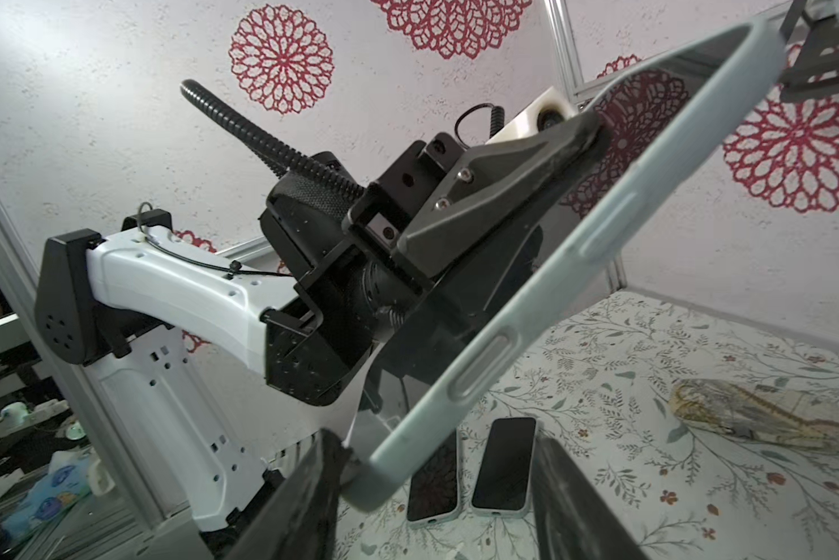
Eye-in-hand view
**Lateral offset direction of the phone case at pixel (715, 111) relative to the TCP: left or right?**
Right

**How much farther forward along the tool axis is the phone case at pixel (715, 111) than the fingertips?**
~23 millimeters

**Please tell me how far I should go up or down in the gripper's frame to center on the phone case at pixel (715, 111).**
Up: 74 millimeters

